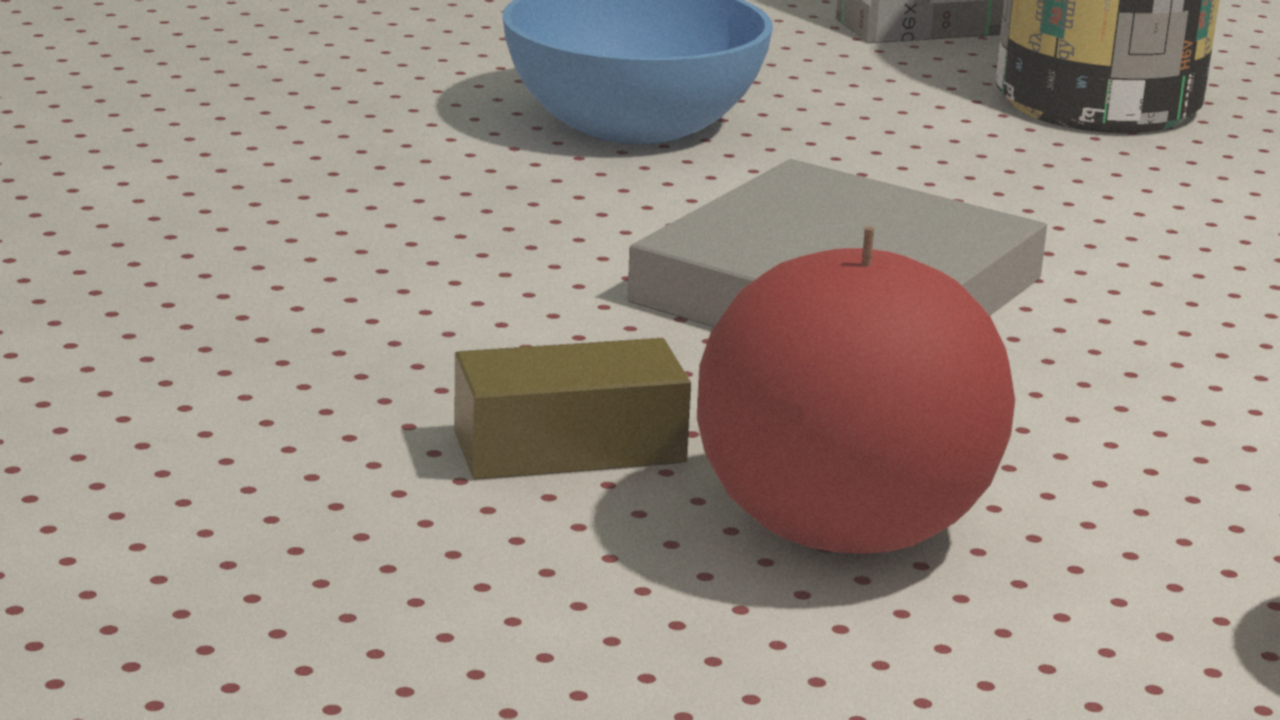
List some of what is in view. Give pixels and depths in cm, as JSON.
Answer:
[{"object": "box", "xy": [571, 407], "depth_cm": 64.9}]

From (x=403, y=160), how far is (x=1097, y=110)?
0.899 ft

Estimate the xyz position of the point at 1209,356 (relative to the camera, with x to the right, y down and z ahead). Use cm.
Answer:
(18.0, -0.1, 74.8)

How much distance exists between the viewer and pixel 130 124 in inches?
35.53

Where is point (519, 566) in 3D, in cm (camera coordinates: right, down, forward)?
(-3.1, 5.3, 61.0)

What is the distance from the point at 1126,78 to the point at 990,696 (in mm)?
422

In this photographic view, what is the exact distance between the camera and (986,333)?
600mm

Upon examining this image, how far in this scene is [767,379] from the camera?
0.587m

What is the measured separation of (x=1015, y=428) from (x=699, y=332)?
11.0 centimetres

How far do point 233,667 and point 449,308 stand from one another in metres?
0.218

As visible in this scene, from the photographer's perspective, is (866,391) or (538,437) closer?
(866,391)

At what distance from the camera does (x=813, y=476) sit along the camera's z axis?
23.05 inches

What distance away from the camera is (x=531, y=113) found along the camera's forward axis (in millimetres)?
933

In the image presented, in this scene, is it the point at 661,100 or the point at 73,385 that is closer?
the point at 73,385

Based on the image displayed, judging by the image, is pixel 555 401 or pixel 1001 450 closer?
pixel 1001 450

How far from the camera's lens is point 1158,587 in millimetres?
614

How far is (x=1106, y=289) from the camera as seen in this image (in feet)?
2.605

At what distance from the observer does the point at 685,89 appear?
34.33 inches
